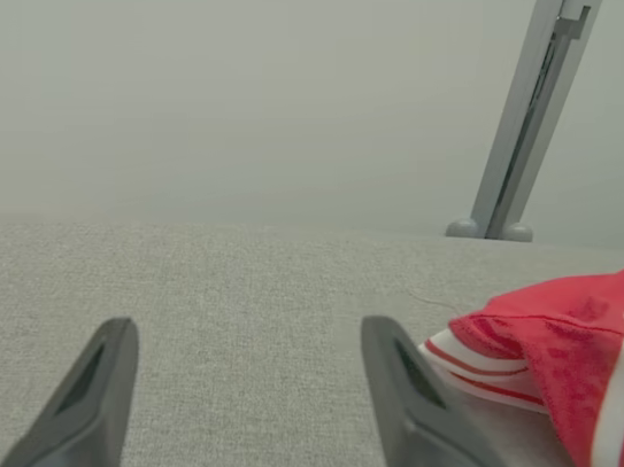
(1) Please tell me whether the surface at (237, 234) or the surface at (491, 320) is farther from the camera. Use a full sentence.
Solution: Of the surface at (237, 234) and the surface at (491, 320), the one with the larger depth is the surface at (237, 234).
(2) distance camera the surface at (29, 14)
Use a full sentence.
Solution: Seen from the camera, the surface at (29, 14) lies at a depth of 0.636 metres.
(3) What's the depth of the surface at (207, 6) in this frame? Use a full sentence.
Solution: The depth of the surface at (207, 6) is 0.643 metres.
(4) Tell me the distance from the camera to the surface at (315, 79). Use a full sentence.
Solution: The estimated depth of the surface at (315, 79) from the camera is 0.684 metres.
